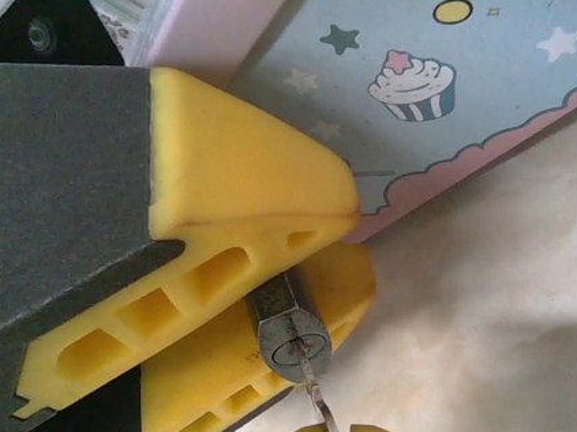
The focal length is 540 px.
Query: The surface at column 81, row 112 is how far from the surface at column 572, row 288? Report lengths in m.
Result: ~0.096 meters
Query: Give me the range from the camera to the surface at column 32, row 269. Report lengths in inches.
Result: Depth: 3.0 inches.
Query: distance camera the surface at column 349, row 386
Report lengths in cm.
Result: The surface at column 349, row 386 sits about 14.9 centimeters away.
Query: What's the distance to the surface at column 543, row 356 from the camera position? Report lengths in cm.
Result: Somewhere near 10.1 centimeters.
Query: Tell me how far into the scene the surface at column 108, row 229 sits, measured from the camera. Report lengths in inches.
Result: 3.1 inches, roughly.
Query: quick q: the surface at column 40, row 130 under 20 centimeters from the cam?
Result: yes
